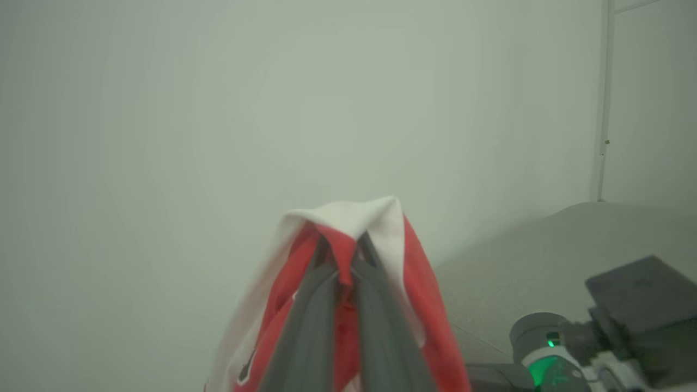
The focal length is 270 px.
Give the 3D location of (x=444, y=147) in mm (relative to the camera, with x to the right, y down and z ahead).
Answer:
(289, -180, 806)

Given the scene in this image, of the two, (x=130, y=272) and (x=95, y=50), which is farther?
(x=130, y=272)

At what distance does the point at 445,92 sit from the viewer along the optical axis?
76.1 cm

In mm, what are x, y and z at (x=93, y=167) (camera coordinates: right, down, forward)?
(-421, -65, 417)

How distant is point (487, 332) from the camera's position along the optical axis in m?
0.47

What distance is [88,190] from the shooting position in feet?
1.38

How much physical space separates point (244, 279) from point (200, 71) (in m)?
0.42

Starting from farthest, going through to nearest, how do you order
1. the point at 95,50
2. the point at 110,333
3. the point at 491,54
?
the point at 491,54, the point at 110,333, the point at 95,50

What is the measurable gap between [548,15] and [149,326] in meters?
1.50

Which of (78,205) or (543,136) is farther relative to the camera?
(543,136)

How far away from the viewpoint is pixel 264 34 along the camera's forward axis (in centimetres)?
50.7

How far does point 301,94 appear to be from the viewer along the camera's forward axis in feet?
1.86

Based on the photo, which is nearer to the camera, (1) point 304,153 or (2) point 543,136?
(1) point 304,153

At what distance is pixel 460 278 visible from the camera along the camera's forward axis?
2.165 ft

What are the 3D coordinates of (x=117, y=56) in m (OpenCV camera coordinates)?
(-0.373, -0.242, 0.406)

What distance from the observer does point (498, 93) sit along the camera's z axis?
876 millimetres

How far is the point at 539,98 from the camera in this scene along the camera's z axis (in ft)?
3.05

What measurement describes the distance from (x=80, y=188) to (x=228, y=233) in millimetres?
248

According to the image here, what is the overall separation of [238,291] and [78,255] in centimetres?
28.4

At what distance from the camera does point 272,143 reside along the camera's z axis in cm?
55.6

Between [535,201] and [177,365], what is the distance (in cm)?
124.1

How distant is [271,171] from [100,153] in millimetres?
286

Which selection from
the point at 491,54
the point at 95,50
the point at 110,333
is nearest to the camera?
the point at 95,50
